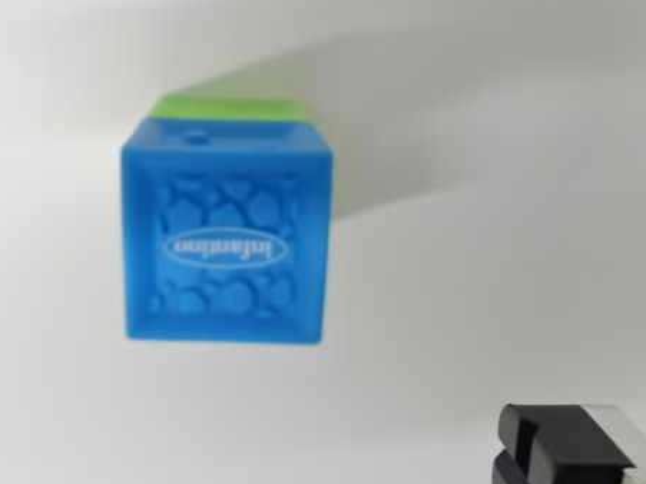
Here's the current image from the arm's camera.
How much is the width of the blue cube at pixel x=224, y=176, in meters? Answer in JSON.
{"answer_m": 0.052}
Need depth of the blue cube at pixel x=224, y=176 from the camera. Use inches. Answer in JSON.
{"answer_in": 7.2}
